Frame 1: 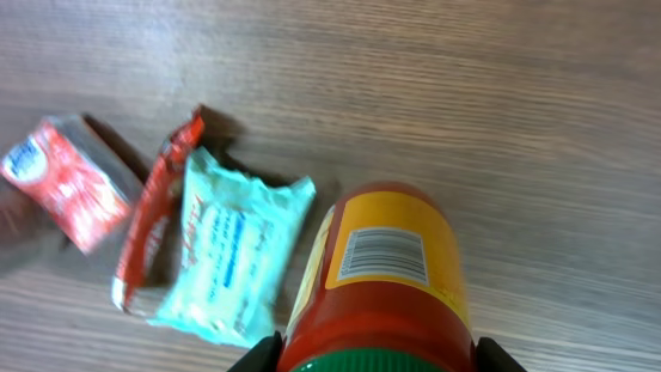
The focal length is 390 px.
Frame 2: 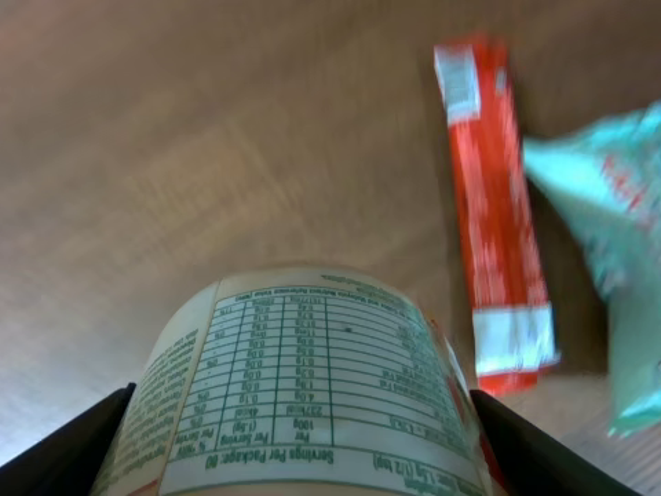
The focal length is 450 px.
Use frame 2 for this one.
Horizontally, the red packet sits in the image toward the right.
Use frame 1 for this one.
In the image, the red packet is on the left.
